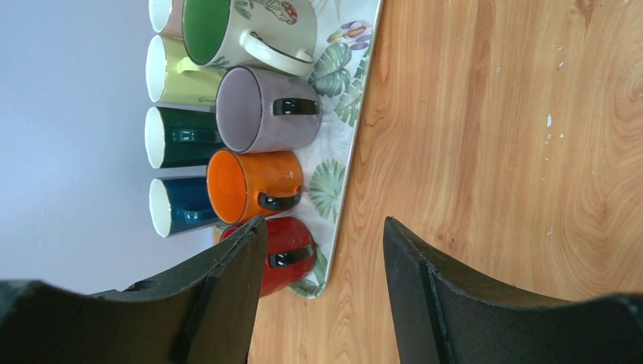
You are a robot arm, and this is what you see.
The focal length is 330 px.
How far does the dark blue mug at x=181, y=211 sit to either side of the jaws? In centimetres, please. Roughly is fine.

Just about 19 cm to the left.

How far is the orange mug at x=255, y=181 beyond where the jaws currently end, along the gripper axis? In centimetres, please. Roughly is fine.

14 cm more.

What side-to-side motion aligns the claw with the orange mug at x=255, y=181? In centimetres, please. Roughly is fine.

My estimate is 7 cm to the left.

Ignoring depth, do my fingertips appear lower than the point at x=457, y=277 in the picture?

No.

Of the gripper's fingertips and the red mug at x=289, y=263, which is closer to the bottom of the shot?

The red mug at x=289, y=263 is closer to the bottom edge than the gripper's fingertips.

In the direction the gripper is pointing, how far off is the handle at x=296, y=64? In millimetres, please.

199 mm from the fingertips.

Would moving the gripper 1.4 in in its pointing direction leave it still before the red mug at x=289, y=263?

Yes

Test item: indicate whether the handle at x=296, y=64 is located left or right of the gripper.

Hmm, left.

